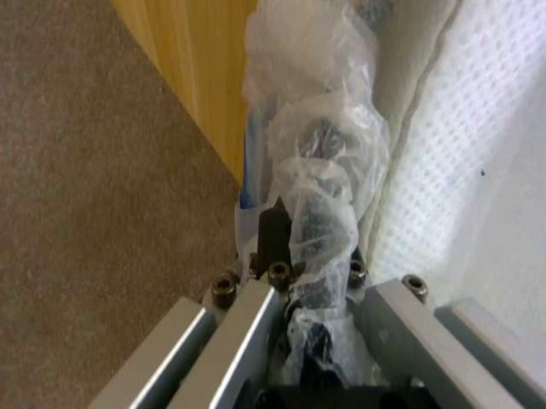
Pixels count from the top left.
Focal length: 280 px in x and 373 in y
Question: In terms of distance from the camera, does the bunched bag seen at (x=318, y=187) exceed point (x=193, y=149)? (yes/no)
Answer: No

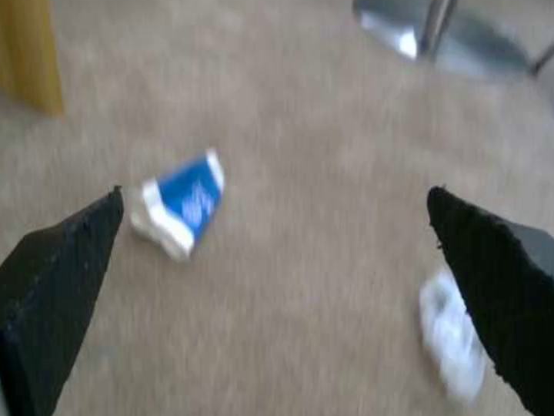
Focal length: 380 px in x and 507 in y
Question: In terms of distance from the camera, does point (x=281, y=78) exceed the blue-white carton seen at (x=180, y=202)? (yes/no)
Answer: Yes

